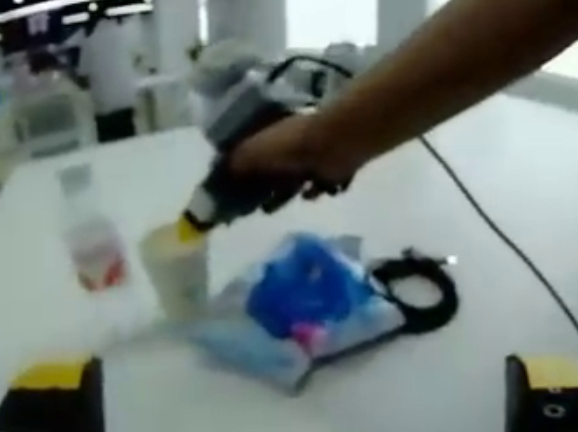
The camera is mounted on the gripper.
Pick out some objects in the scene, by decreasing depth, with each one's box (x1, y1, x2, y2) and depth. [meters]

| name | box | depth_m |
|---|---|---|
| grey mesh chair | [14, 91, 86, 159] | 2.017 |
| light blue plastic package | [187, 234, 403, 390] | 0.338 |
| white paper cup | [138, 224, 208, 320] | 0.330 |
| clear plastic bottle | [58, 164, 128, 292] | 0.281 |

